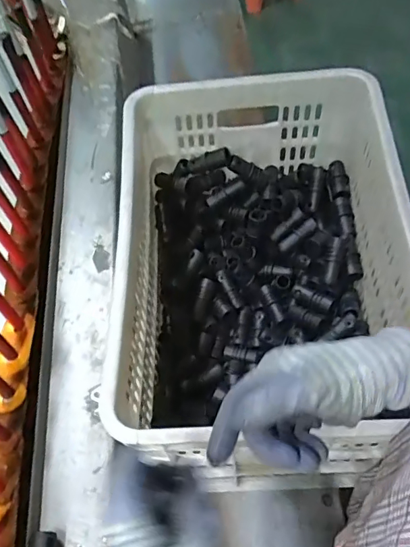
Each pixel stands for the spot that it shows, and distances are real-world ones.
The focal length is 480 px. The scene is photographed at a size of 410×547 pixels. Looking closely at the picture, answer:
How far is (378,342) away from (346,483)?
1.367 feet

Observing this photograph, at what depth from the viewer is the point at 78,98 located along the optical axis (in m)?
1.047

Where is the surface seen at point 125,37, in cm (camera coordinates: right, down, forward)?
(-19.9, -58.0, 130.2)

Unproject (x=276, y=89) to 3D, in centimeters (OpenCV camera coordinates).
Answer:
(11.4, -28.6, 81.4)

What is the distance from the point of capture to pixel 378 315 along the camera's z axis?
0.688 meters

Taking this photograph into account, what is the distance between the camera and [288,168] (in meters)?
0.941

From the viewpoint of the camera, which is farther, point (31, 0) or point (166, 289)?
point (31, 0)

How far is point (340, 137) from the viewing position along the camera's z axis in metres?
0.903

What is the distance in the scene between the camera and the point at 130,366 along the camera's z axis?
55.7 centimetres

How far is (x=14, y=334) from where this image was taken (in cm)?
63.7

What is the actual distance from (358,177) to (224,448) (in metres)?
0.614

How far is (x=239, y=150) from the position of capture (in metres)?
0.900

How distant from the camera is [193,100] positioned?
2.709ft

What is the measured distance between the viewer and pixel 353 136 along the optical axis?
90.0 centimetres

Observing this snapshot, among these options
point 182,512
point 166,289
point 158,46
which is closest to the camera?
point 182,512

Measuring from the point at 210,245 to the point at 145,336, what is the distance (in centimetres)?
29.0

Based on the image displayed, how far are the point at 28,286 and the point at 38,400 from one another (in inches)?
6.73

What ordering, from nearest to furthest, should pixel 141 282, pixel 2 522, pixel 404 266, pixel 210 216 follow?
pixel 2 522
pixel 404 266
pixel 141 282
pixel 210 216

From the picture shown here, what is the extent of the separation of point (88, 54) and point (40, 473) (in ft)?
3.035

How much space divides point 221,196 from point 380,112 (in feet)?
0.958

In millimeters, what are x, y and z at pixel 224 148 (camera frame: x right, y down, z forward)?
(34, -212, 876)

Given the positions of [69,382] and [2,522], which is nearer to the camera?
[2,522]
